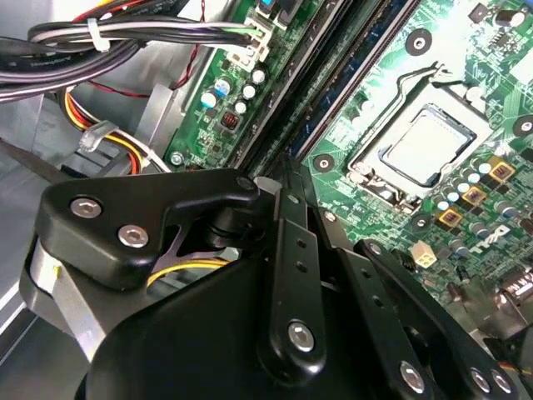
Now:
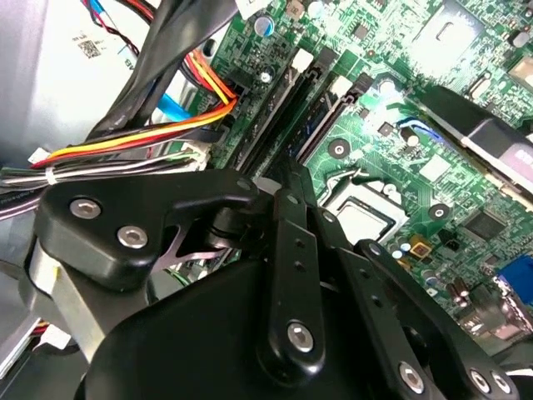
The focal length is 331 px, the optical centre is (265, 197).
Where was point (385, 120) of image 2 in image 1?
[478, 1]
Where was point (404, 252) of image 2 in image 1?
[482, 176]
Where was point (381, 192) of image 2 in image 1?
[464, 97]
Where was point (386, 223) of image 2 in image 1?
[464, 138]
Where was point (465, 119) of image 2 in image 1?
out of view
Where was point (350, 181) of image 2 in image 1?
[429, 83]
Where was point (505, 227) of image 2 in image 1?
out of view
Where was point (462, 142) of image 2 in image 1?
out of view
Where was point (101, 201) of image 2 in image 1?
on the gripper
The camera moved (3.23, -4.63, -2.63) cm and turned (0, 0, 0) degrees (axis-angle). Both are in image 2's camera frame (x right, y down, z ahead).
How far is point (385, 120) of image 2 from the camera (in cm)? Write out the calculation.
Match in image 1: (478, 1)
Lens distortion: small
With the camera's turn undone = (478, 1) rotated by (0, 0, 0) degrees = (478, 1)
Shift in y = 1 - 120 = -119 px
Pixels from centre = 1 - 197 = -196 px
Depth = (focal length * move down - pixels from centre * move ahead) / shift = (331 * (-4.63) - (-196) * (-2.63)) / (-119) = (-1532.53 - 515.48) / (-119) = -2048.01 / (-119) = 17.2 cm
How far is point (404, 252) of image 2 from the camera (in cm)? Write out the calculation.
Match in image 1: (482, 176)
Lens distortion: small
With the camera's turn undone = (482, 176) rotated by (0, 0, 0) degrees = (482, 176)
Shift in x = 482 - 404 = 78 px
Pixels from centre = 482 - 265 = 217 px
Depth = (focal length * move right - pixels from centre * move ahead) / shift = (331 * 3.23 - 217 * (-2.63)) / 78 = (1069.13 - (-570.71)) / 78 = 1639.84 / 78 = 21.0 cm
